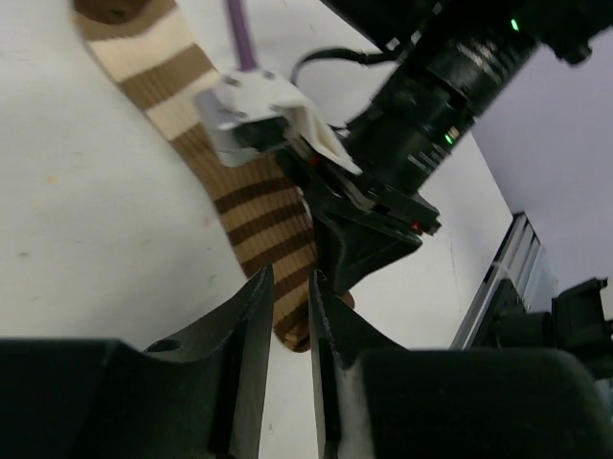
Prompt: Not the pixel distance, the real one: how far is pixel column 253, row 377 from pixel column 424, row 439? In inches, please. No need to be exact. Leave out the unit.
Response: 4

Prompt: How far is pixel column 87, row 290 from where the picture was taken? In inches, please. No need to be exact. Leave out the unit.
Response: 8

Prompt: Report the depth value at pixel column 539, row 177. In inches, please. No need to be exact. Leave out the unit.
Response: 24

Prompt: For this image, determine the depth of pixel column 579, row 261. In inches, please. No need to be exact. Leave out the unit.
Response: 26

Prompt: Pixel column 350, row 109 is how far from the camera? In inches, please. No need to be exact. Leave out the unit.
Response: 16

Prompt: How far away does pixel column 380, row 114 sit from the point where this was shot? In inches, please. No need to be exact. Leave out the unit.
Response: 8

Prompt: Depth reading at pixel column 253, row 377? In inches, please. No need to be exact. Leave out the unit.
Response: 5

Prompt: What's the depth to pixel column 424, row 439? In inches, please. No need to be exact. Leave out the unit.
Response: 1

